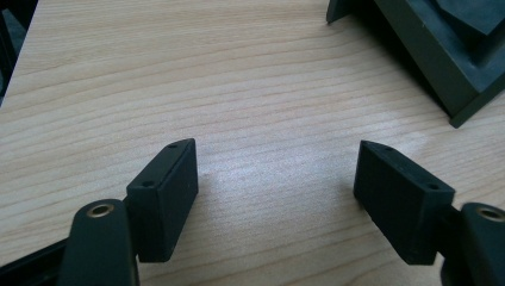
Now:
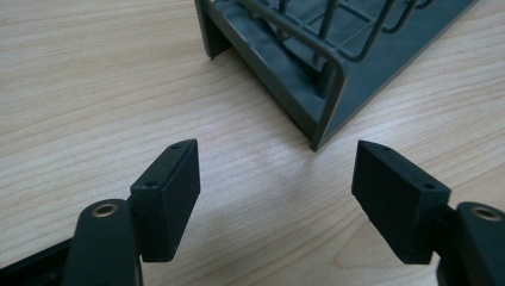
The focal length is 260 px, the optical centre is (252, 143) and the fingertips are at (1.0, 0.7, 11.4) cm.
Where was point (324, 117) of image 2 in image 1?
[493, 85]
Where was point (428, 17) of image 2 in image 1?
out of view
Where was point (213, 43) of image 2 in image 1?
[338, 5]
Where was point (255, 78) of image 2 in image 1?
[382, 45]
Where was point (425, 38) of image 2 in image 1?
out of view
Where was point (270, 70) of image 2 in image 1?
[427, 27]
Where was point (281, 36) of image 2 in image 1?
out of view
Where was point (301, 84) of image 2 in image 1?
[455, 48]
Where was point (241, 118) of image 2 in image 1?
[367, 84]
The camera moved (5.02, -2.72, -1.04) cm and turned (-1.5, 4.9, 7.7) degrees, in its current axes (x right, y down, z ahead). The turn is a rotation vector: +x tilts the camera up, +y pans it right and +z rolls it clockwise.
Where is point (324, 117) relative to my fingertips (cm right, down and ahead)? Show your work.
Same point in image 1: (493, 85)
Lens distortion: small
Corrected for the turn = (493, 85) rotated by (1.5, -4.9, -7.7) degrees = (447, 54)
Parallax in x = 447 - 324 = 123 px
Pixels from centre = 447 - 252 = 195 px
Depth = (focal length * move right - pixels from centre * move ahead) / parallax = (260 * 5.02 - 195 * (-1.04)) / 123 = (1305.2 - (-202.8)) / 123 = 1508 / 123 = 12.3 cm
Right of the camera = (x - centre x) * depth / focal length = (324 - 252) * 12.3 / 260 = 3.4 cm
Down from the camera = (y - centre y) * depth / focal length = (117 - 143) * 12.3 / 260 = -1.2 cm
From the fingertips = (right, down, depth) - fingertips = (3.4, -1.2, 12.3) - (1.0, 0.7, 11.4) = (2.4, -1.9, 0.9) cm
Between the fingers? maybe
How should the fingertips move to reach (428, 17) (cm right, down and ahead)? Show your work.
Same point in image 1: out of view, so can't triangulate
Estimated depth: about 17.3 cm
Right of the camera = (x - centre x) * depth / focal length = (428 - 252) * 17.3 / 260 = 11.7 cm
Down from the camera = (y - centre y) * depth / focal length = (17 - 143) * 17.3 / 260 = -8.4 cm
From the fingertips = (right, down, depth) - fingertips = (11.7, -8.4, 17.3) - (1.0, 0.7, 11.4) = (10.7, -9.1, 5.9) cm
Between the fingers? no
